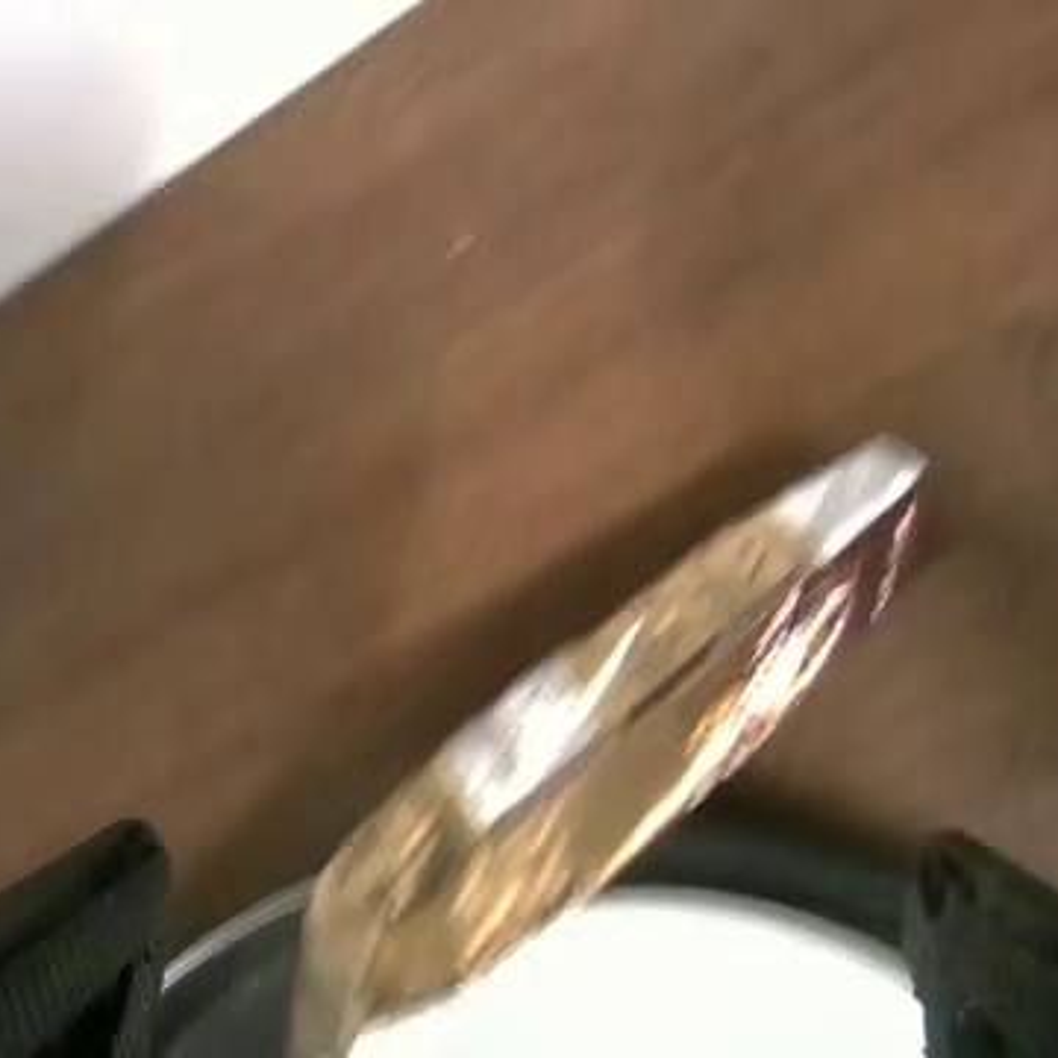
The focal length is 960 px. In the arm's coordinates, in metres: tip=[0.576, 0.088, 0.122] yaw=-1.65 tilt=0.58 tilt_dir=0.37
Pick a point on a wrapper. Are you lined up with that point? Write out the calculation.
Wrapper: pixel (627, 706)
Going straight down, the gripper lands at: (668, 751)
Offset right in the picture ≈ -0.008 m
Offset up in the picture ≈ 0.008 m
Picture right, in the arm's axes = (cos(yaw), sin(yaw)) = (cos(-1.65), sin(-1.65)) = (-0.079, -0.997)
Picture up, in the arm's axes = (-sin(yaw), cos(yaw)) = (0.997, -0.079)
Move = offset right × picture right + offset up × picture up = -0.008 × (-0.079, -0.997) + 0.008 × (0.997, -0.079) = (0.009, 0.007) m
Target = tip + move = (0.576, 0.088) + (0.009, 0.007) = (0.585, 0.095) m
Length of the move = √(0.009² + 0.007²) = 0.011 m
Lined up (within 0.02 m)? 0.011 < 0.02, so yes
